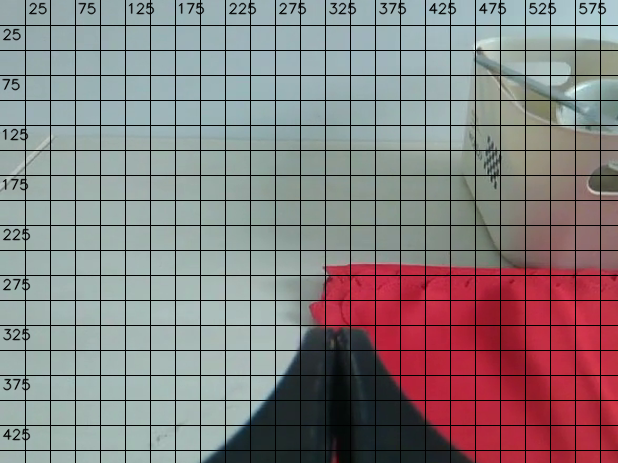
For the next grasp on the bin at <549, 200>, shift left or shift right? right
